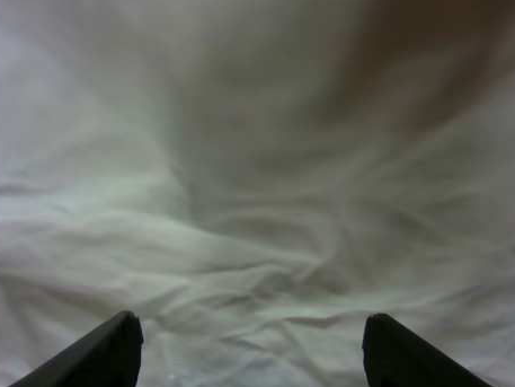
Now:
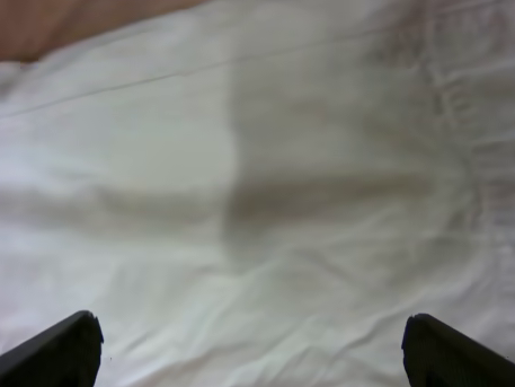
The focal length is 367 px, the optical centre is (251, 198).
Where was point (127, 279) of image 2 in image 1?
out of view
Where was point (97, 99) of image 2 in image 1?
out of view
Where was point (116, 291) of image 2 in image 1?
out of view
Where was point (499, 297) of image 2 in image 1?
out of view
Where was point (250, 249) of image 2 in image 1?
out of view
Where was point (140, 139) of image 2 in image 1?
out of view
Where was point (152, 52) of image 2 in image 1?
out of view
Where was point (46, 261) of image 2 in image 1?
out of view
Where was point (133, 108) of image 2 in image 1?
out of view
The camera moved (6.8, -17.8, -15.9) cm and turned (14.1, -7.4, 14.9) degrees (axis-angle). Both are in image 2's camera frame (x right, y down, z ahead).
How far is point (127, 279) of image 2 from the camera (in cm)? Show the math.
Same point in image 1: out of view, so can't triangulate
Depth by eye ≈ 23.4 cm
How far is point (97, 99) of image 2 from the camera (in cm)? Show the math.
Same point in image 1: out of view, so can't triangulate
Depth by eye ≈ 18.9 cm
